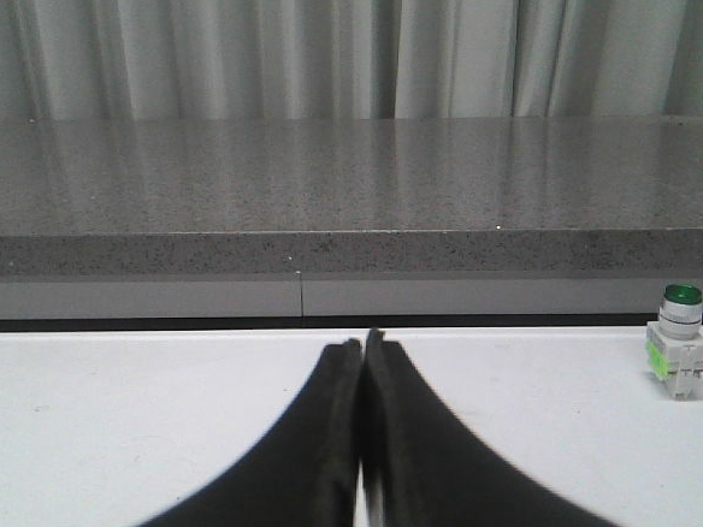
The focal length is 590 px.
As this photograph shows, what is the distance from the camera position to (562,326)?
54.6 cm

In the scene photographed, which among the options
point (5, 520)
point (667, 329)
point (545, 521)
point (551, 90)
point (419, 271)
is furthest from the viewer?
point (551, 90)

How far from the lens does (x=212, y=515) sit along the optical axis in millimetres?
63

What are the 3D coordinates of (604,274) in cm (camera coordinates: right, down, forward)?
(22.3, 1.0, 52.0)

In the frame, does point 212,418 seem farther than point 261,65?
No

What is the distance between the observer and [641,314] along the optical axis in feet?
1.765

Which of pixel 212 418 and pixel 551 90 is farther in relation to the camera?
pixel 551 90

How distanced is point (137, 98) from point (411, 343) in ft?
2.633

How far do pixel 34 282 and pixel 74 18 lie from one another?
715mm

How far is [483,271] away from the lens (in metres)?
0.528

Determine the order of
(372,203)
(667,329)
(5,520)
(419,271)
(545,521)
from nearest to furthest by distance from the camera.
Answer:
1. (545,521)
2. (5,520)
3. (667,329)
4. (419,271)
5. (372,203)

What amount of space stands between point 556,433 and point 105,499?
290 mm

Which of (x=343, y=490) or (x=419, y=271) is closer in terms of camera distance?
(x=343, y=490)

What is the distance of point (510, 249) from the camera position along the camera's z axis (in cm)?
51.2

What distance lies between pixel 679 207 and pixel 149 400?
49.5cm

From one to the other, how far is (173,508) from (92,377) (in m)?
0.463

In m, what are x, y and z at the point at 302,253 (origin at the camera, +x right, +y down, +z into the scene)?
(-0.043, -0.009, 0.519)

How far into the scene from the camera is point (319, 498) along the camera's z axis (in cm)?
6.7

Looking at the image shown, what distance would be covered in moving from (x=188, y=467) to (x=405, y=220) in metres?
0.273

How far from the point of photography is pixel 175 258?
0.523m

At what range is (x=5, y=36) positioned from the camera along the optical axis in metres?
1.071

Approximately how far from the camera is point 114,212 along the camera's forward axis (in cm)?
57.4

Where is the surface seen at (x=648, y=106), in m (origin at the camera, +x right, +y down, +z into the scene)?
(0.555, -0.294, 1.094)
